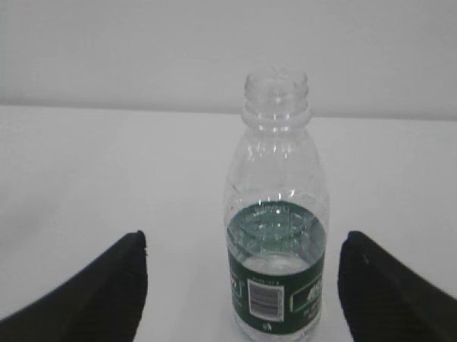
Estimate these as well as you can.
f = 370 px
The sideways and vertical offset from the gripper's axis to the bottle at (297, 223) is 31mm to the right and 36mm down.
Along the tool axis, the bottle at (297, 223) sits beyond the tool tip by 68mm.
